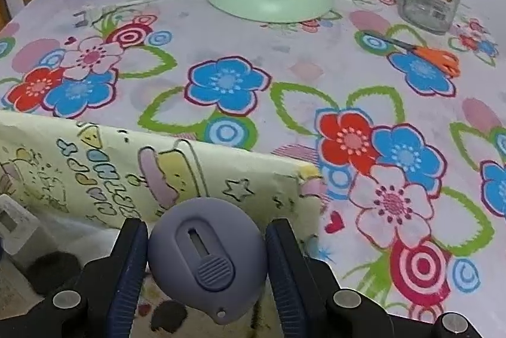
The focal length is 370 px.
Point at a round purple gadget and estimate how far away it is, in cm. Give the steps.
Location: (207, 249)
Edge pixels: (154, 225), (263, 284)
Apparent size = √((263 - 154)² + (284 - 225)²) = 124 px
Real size ≈ 4.1 cm
Depth = focal length · real size / apparent size = 370 · 4.1 / 124 = 12.2 cm
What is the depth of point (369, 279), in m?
0.208
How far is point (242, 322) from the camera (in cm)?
15.4
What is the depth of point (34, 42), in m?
0.405
